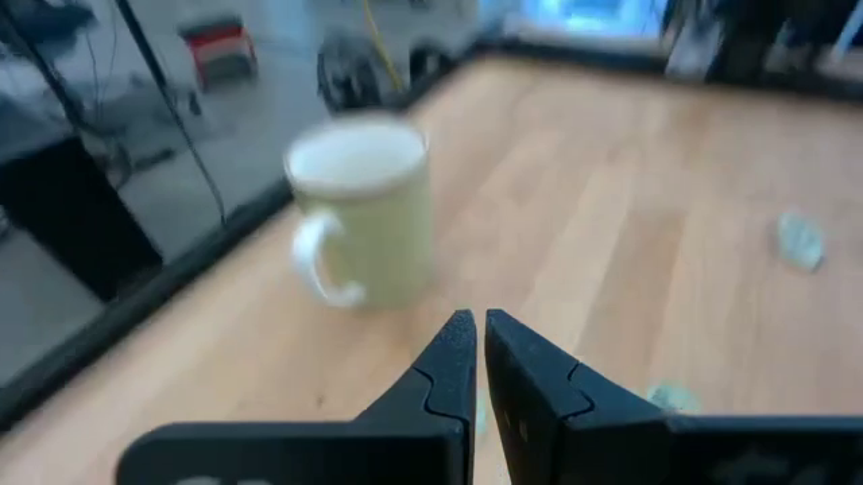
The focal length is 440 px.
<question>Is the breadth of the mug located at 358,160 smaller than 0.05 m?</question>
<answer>no</answer>
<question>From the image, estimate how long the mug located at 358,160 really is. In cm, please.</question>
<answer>14.5 cm</answer>
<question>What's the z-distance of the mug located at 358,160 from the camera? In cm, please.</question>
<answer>30.8 cm</answer>
